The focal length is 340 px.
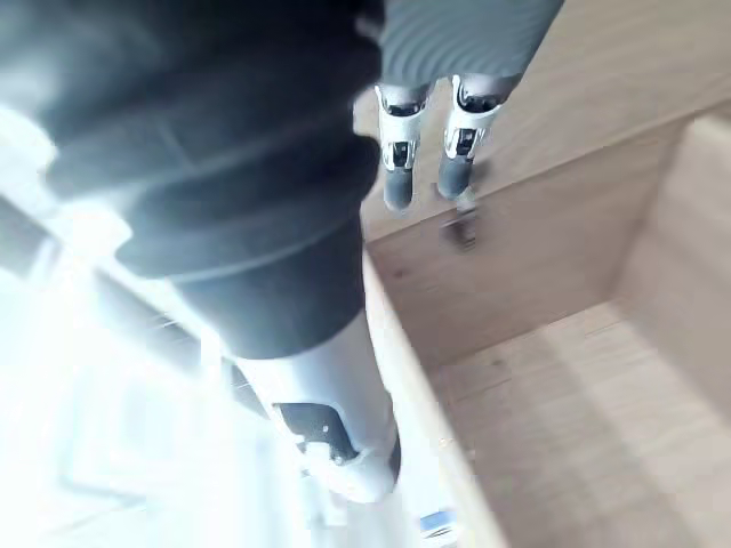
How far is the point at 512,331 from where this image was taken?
0.51 m

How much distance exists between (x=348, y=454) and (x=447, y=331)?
1.310 ft

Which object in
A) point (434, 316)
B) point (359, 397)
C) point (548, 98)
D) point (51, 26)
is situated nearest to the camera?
point (51, 26)

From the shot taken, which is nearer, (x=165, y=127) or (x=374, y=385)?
(x=165, y=127)

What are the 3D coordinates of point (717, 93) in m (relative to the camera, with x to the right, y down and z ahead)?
(0.397, -0.213, 0.366)

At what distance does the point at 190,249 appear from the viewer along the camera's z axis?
0.06m

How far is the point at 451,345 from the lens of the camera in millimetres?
491

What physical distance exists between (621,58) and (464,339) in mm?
349

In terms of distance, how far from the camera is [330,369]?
0.08m

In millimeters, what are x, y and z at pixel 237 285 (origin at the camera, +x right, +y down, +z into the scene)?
(-23, 0, 65)

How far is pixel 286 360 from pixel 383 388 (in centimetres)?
3.5

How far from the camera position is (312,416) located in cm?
8.5

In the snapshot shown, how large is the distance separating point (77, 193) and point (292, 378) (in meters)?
0.05

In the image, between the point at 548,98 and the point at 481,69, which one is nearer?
the point at 481,69

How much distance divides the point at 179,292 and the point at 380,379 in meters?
0.06

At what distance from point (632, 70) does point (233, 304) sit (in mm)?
445

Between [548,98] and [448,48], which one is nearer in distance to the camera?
[448,48]

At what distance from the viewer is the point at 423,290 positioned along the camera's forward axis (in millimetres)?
422

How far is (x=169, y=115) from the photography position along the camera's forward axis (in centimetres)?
4.6

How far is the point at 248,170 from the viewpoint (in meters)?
0.06

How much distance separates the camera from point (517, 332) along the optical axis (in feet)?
1.68

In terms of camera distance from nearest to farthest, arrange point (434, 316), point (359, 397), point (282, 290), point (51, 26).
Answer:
point (51, 26)
point (282, 290)
point (359, 397)
point (434, 316)

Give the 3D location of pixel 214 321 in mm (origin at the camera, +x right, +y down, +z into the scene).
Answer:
(-28, 7, 69)
